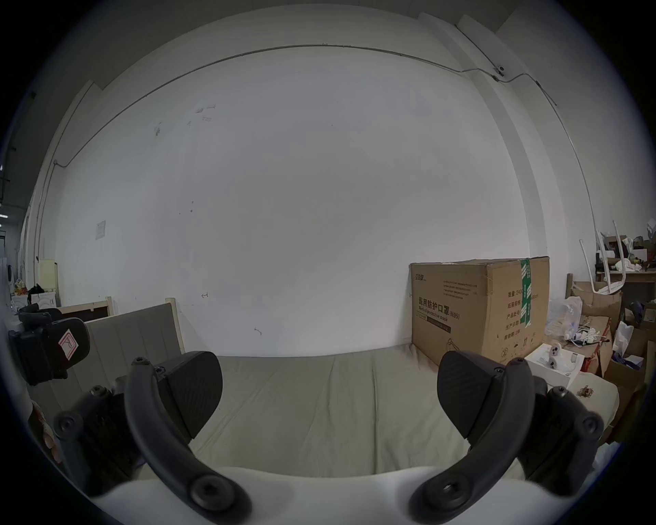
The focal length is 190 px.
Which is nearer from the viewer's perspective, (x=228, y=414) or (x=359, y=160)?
(x=228, y=414)

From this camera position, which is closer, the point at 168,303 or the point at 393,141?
the point at 168,303

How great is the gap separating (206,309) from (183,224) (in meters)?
0.57

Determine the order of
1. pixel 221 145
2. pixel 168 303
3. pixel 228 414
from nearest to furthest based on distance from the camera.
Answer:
pixel 228 414, pixel 168 303, pixel 221 145

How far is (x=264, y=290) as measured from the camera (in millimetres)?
1048

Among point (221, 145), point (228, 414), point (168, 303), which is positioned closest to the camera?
point (228, 414)

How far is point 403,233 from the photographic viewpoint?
3.588 feet

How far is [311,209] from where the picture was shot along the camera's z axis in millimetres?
1068

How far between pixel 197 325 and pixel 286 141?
51.45 inches

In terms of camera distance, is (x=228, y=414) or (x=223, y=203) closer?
(x=228, y=414)

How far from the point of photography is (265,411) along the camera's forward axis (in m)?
0.55

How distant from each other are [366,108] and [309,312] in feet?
4.70

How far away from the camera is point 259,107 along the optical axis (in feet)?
3.47

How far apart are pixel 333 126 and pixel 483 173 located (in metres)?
1.23

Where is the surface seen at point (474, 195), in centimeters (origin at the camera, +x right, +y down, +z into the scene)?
(108.2, -50.0, 111.5)

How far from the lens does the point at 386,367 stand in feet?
2.73

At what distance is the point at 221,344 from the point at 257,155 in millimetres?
1201

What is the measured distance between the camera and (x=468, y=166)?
3.644ft

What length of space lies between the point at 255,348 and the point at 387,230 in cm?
104.7

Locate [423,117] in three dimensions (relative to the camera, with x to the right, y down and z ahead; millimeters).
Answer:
(737, -1117, 1095)

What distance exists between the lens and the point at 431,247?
1.10m

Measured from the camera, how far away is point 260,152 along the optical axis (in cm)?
105.6

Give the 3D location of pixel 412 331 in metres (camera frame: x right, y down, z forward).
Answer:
(0.521, 0.421, 1.080)
